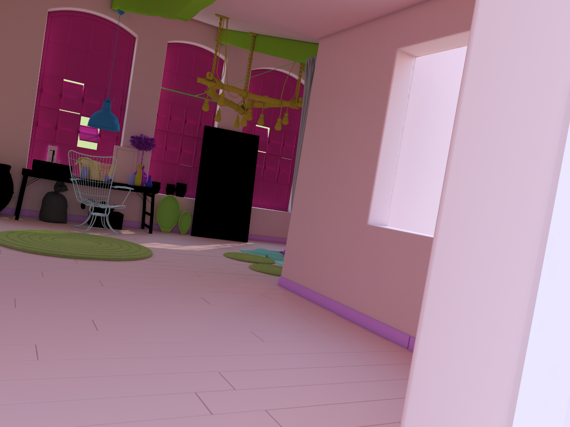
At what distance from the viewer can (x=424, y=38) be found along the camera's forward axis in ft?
14.0

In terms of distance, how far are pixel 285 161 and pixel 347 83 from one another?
5980mm

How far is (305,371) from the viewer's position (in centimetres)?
309

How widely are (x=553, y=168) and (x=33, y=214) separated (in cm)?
909

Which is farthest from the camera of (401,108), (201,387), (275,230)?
(275,230)

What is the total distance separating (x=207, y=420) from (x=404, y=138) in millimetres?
3437

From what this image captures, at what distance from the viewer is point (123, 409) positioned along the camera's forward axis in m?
2.23

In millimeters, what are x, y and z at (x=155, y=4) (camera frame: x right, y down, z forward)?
(-1502, -2499, 5731)

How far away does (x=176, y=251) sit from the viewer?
730cm

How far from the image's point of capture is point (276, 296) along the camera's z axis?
5.21 meters

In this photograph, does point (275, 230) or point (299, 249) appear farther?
point (275, 230)

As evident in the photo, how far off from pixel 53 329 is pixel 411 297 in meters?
2.66

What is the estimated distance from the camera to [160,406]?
2311mm

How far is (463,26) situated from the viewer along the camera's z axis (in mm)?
3890

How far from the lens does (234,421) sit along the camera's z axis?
2280 mm

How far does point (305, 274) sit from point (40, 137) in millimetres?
5907

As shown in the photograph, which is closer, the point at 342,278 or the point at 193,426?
the point at 193,426

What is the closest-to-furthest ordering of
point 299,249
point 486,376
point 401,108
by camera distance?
point 486,376 → point 401,108 → point 299,249

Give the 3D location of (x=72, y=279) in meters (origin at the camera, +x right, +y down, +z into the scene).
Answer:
(-1.93, 0.55, 4.48)

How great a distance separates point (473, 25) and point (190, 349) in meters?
2.67

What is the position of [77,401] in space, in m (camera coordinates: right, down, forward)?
(-0.94, 0.83, 2.23)

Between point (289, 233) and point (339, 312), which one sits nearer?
point (339, 312)

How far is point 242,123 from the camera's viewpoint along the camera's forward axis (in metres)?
6.96
